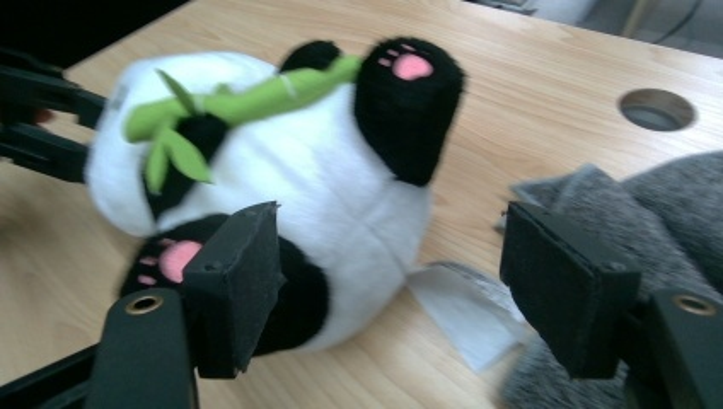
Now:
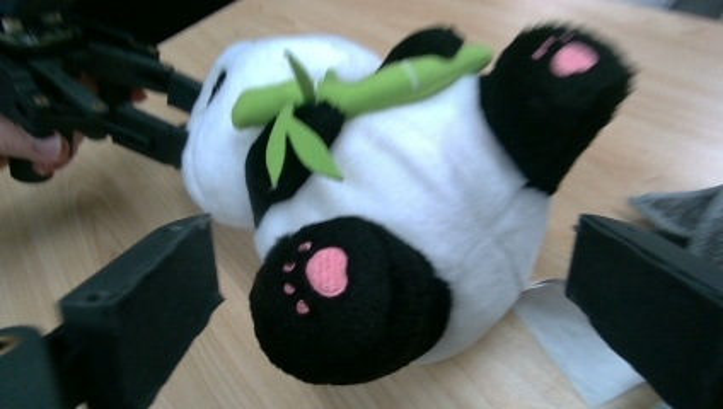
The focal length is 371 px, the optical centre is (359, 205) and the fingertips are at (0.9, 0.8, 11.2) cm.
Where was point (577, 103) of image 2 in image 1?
[418, 103]
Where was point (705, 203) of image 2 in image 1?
[562, 186]
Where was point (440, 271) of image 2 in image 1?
[313, 259]
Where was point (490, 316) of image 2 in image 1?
[375, 298]
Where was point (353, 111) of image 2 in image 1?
[236, 121]
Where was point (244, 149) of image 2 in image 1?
[141, 161]
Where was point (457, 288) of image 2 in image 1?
[334, 274]
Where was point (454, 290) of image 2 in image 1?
[331, 276]
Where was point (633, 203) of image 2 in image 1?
[513, 190]
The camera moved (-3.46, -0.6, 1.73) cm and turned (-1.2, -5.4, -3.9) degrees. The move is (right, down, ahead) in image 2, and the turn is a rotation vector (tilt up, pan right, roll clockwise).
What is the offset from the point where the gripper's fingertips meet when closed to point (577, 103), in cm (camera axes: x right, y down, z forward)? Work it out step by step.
Same point in image 1: (418, 103)
Lens distortion: small
Corrected for the turn = (418, 103) rotated by (1.2, 5.4, 3.9) degrees = (462, 98)
Shift in x = 462 - 577 = -115 px
Pixels from centre = 462 - 359 = 103 px
Depth = (focal length · move right - pixels from centre · move ahead) / shift = (371 · (-3.46) - 103 · 1.73) / (-115) = (-1283.66 - 178.19) / (-115) = -1461.85 / (-115) = 12.7 cm
Right of the camera = (x - centre x) · depth / focal length = (577 - 359) · 12.7 / 371 = 7.5 cm
Down from the camera = (y - centre y) · depth / focal length = (103 - 205) · 12.7 / 371 = -3.5 cm
Offset = (right, down, depth) - fingertips = (7.5, -3.5, 12.7) - (0.9, 0.8, 11.2) = (6.6, -4.3, 1.5) cm
Between the fingers? no
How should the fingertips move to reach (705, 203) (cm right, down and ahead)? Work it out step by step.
Same point in image 1: (562, 186)
Lens distortion: small
Corrected for the turn = (562, 186) rotated by (1.2, 5.4, 3.9) degrees = (611, 193)
Shift in x = 611 - 705 = -94 px
Pixels from centre = 611 - 359 = 252 px
Depth = (focal length · move right - pixels from centre · move ahead) / shift = (371 · (-3.46) - 252 · 1.73) / (-94) = (-1283.66 - 435.96) / (-94) = -1719.62 / (-94) = 18.3 cm
Right of the camera = (x - centre x) · depth / focal length = (705 - 359) · 18.3 / 371 = 17.1 cm
Down from the camera = (y - centre y) · depth / focal length = (203 - 205) · 18.3 / 371 = -0.1 cm
Offset = (right, down, depth) - fingertips = (17.1, -0.1, 18.3) - (0.9, 0.8, 11.2) = (16.2, -0.9, 7.1) cm
Between the fingers? no
